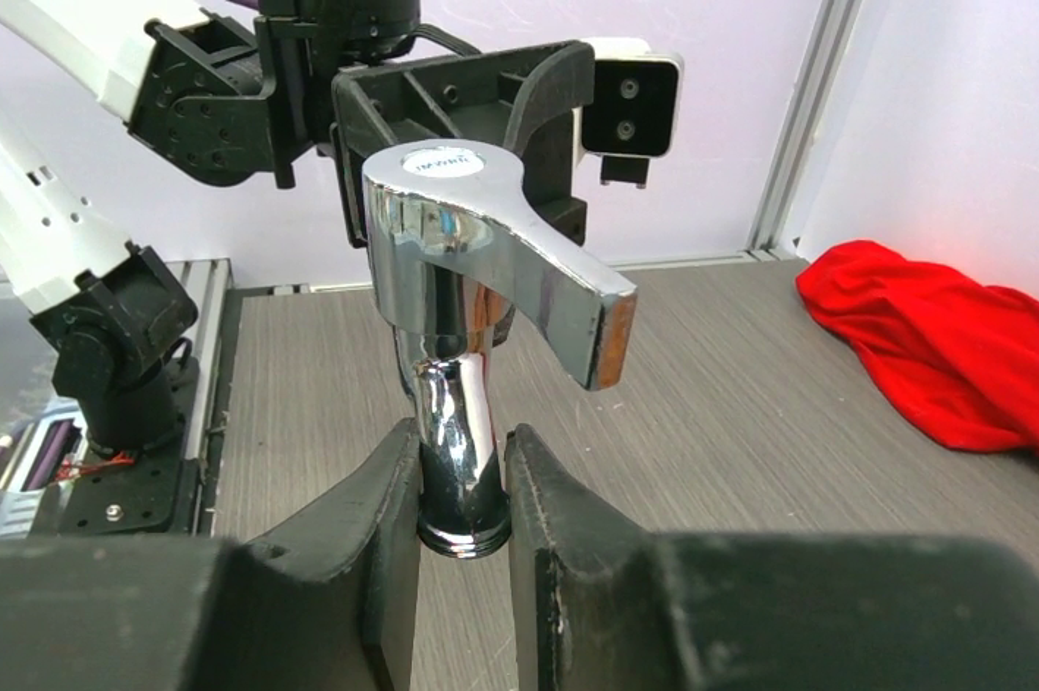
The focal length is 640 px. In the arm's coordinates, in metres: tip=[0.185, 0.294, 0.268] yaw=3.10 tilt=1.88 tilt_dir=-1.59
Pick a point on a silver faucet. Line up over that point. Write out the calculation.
Silver faucet: at (468, 255)
Where the gripper would land: (463, 435)
Error right in the picture ≈ -0.002 m
Error up in the picture ≈ -0.022 m (as if seen from straight overhead; perspective puts the point's pixel above the landing spot)
Picture right, in the arm's axes = (cos(yaw), sin(yaw)) = (cos(3.10), sin(3.10)) = (-0.999, 0.042)
Picture up, in the arm's axes = (-sin(yaw), cos(yaw)) = (-0.042, -0.999)
Move = error right * picture right + error up * picture up = -0.002 * (-0.999, 0.042) + (-0.022) * (-0.042, -0.999) = (0.003, 0.022) m
Goal = tip + move = (0.185, 0.294) + (0.003, 0.022) = (0.188, 0.316) m
Distance to move = sqrt(0.003^2 + 0.022^2) = 0.022 m
Lined up before moving (within 0.02 m)? 0.022 >= 0.02, so no
